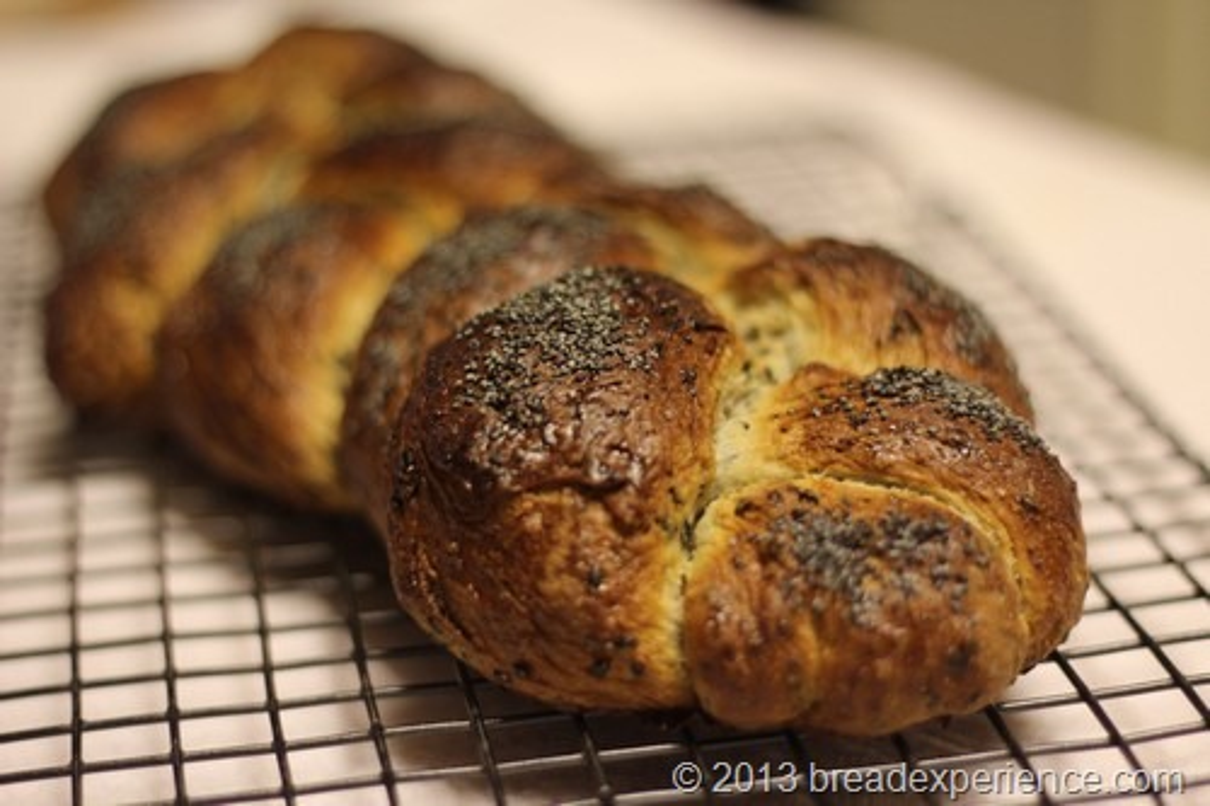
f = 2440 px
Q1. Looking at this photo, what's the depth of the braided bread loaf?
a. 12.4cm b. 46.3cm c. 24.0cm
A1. b

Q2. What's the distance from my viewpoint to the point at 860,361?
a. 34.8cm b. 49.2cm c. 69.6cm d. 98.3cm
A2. b

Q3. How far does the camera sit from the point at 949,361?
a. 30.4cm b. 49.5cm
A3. b

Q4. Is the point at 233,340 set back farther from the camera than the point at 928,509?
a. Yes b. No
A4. a

